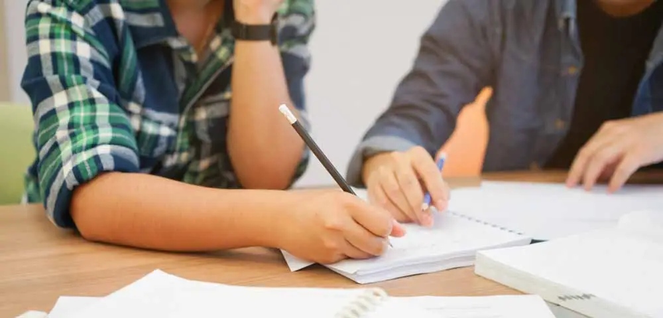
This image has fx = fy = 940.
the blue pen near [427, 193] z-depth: 1088 mm
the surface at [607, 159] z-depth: 1369 mm
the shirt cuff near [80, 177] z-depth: 1010 mm
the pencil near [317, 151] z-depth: 970 mm
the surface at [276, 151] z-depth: 1402 mm
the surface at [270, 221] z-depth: 952 mm
